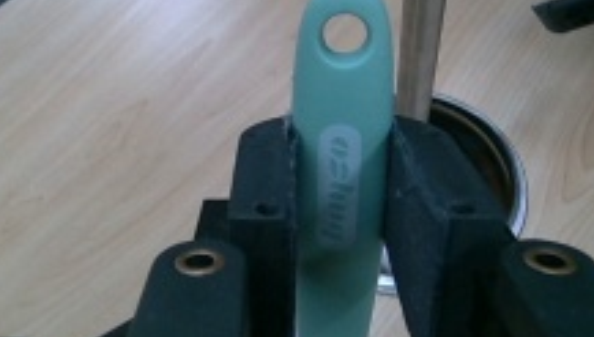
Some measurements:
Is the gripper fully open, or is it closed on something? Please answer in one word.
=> Closed
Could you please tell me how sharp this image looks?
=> The image is somewhat soft and low in resolution, though the main shapes are still clear.
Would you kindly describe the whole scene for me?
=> A dark gripper is holding a teal handle with a hole near its end and a pale label along its length. Behind it, a round metal container with a shiny rim and a metallic rod stand on a light wood-grain surface. Part of another dark object is visible in the top right corner.
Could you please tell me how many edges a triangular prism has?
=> Nine edges
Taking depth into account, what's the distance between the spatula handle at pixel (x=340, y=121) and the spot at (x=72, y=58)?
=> 41.1 centimetres
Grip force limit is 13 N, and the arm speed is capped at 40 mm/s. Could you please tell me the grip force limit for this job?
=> The grip force limit is 13 N.
